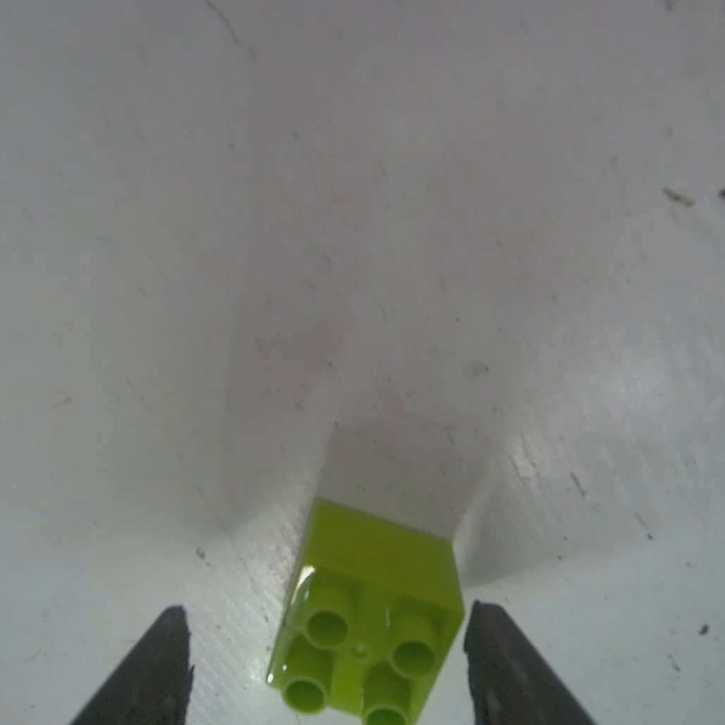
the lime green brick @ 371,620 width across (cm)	3.0
